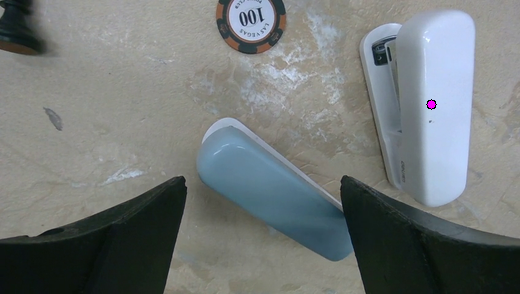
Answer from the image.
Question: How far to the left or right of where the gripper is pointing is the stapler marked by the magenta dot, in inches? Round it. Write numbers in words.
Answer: right three inches

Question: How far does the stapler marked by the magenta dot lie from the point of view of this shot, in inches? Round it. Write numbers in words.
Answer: five inches

